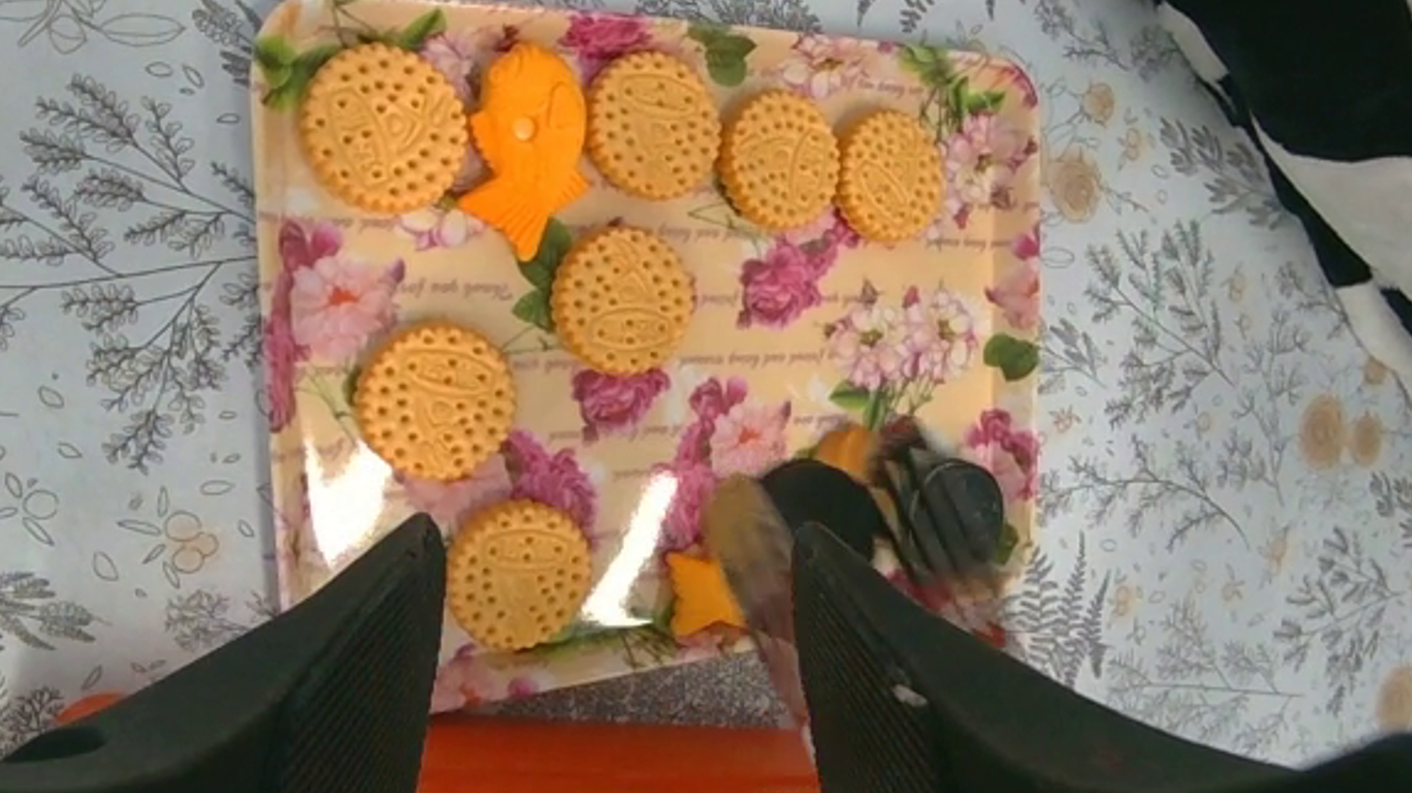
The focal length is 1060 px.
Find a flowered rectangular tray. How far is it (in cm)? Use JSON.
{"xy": [843, 331], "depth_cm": 39.7}
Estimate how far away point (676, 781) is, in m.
0.324
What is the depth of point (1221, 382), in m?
0.508
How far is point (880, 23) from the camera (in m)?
0.400
